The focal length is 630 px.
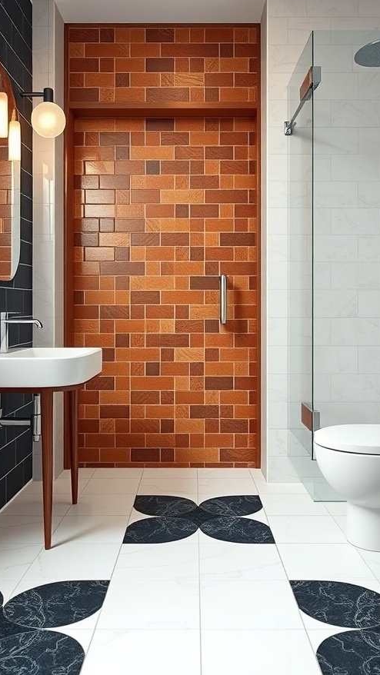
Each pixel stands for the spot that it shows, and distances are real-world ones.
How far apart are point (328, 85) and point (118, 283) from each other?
170 cm

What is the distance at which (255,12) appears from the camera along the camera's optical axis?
12.1 ft

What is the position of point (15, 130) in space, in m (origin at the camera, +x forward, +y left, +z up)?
(3.16, 0.86, 1.03)

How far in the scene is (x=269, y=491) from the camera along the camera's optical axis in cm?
336

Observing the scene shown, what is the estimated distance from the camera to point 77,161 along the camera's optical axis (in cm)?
390

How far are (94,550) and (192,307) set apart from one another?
5.88ft

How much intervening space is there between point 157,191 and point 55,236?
2.35ft

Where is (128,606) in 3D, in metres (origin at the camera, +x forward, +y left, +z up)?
(2.01, 0.19, -0.86)

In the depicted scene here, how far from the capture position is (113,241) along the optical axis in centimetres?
390

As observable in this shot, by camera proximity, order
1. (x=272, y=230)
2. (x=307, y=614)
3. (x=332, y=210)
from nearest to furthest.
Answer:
(x=307, y=614) < (x=332, y=210) < (x=272, y=230)

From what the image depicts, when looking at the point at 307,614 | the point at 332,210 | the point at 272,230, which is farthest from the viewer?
the point at 272,230

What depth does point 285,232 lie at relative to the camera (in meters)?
3.48

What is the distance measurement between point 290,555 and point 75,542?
874 mm

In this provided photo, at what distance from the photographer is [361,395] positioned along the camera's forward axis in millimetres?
2911

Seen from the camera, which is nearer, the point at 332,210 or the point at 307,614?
the point at 307,614

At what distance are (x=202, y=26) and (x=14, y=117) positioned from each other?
1.39 metres

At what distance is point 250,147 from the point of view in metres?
3.89

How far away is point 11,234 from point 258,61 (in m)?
1.85

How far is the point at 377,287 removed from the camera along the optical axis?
114 inches

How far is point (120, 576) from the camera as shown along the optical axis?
2.25m

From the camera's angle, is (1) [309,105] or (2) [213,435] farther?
(2) [213,435]

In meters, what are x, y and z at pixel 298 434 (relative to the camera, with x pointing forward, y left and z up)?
(3.19, -0.55, -0.49)

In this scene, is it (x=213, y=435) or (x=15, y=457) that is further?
(x=213, y=435)
